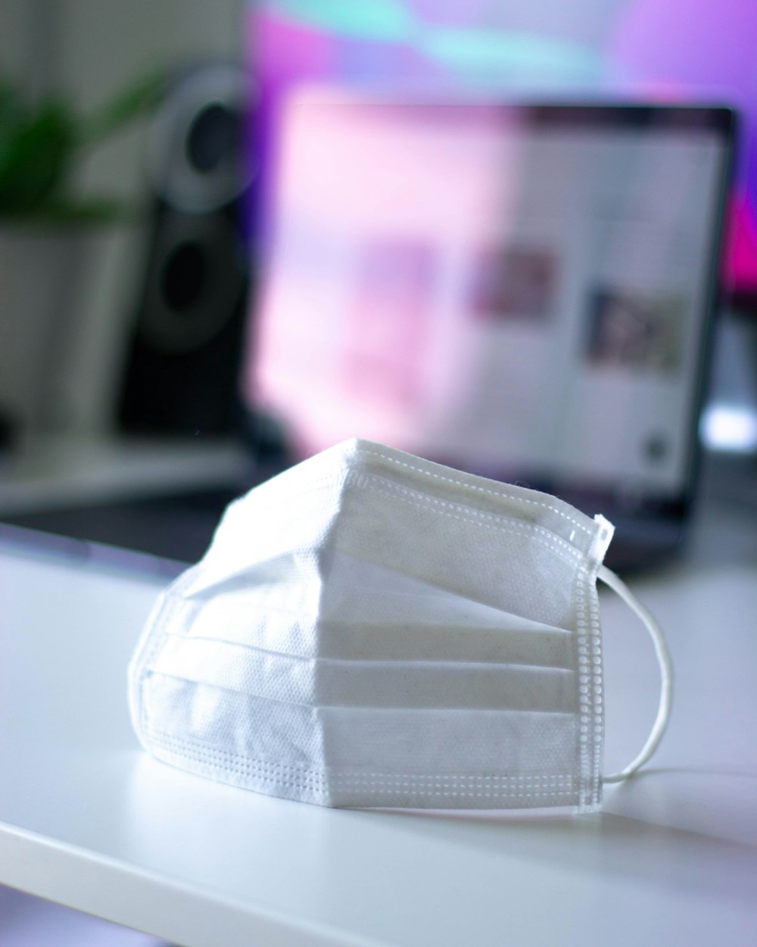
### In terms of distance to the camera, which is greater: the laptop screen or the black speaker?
the black speaker

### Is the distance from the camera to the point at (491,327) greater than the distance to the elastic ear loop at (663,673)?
yes

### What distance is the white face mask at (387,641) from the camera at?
about 531 mm

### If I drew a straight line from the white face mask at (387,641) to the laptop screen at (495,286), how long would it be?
about 400 mm

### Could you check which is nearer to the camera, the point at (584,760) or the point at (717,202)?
the point at (584,760)

